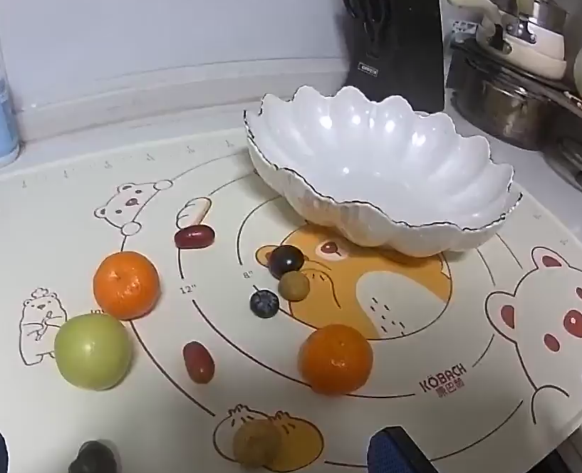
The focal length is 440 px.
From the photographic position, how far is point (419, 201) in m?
0.471

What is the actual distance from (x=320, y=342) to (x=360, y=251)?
0.485 ft

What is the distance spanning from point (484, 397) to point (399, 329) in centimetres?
8.6

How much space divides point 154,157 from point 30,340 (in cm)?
28.0

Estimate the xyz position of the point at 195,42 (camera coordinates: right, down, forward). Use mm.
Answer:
(-121, -281, 575)

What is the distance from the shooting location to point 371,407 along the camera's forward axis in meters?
0.271

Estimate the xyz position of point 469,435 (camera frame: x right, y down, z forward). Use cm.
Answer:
(12.9, 12.7, 26.2)

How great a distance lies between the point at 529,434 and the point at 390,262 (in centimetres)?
19.2

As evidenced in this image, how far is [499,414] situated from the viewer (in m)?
0.278

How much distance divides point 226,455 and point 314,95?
424 mm

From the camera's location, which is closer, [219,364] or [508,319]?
[219,364]

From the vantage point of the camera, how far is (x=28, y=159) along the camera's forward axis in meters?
0.471

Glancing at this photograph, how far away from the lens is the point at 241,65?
63.2 cm

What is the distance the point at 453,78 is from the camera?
775 mm

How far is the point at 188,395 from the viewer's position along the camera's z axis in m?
0.257

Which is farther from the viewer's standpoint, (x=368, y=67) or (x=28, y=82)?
(x=368, y=67)

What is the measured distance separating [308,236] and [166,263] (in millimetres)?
131

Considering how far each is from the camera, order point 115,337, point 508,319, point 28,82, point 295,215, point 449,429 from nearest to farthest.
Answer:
point 115,337 < point 449,429 < point 508,319 < point 295,215 < point 28,82

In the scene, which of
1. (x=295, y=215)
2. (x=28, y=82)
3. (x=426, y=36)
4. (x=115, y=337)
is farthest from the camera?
(x=426, y=36)

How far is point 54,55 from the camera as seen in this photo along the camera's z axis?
477 millimetres

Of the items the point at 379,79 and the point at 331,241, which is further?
the point at 379,79

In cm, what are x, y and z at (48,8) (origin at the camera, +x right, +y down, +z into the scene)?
(-27.9, -30.3, 43.8)

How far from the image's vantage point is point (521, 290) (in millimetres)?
393
